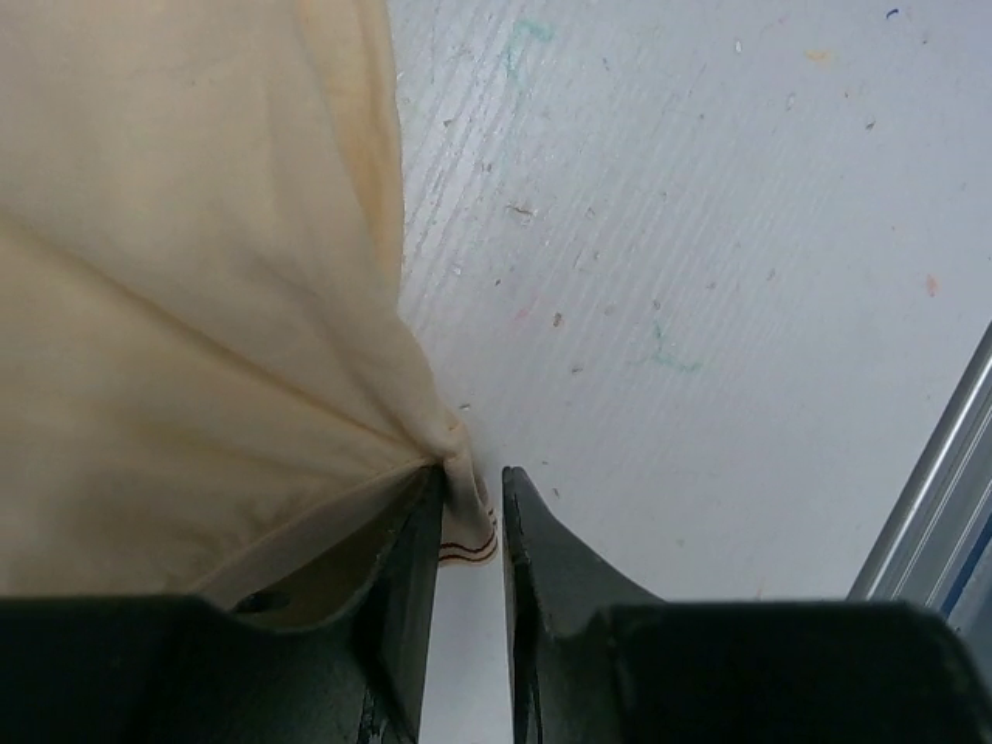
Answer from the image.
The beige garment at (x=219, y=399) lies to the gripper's left.
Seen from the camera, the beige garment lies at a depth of 11.9 cm.
